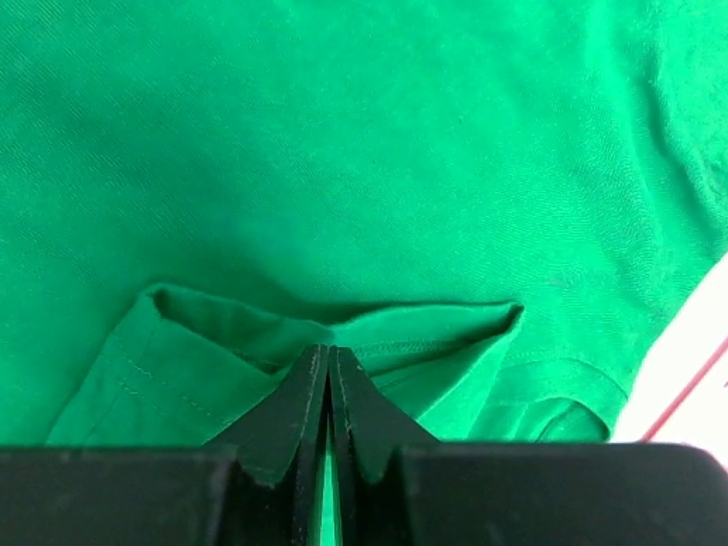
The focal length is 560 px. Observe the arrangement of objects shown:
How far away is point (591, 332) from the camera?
0.258 m

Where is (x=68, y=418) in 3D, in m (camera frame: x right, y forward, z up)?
(-0.076, 0.137, -0.037)

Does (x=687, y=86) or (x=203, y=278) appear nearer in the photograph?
(x=203, y=278)

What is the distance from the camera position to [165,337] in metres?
0.140

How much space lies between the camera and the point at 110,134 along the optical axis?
0.382 ft

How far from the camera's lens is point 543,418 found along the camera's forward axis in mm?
270

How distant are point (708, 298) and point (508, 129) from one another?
212mm

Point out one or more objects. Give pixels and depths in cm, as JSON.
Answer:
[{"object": "green shirt", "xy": [335, 258], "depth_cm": 16.5}]

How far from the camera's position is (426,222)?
0.585 ft

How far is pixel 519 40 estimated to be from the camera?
16.7 cm

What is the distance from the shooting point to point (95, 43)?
108 millimetres

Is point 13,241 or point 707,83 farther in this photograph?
point 707,83

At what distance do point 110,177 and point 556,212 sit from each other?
157mm

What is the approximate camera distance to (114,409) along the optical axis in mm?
140

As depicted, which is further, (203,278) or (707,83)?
(707,83)

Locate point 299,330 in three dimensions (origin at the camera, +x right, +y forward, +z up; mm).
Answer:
(-19, 166, -17)

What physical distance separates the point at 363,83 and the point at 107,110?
0.064 meters

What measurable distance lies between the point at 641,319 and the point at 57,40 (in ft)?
0.860
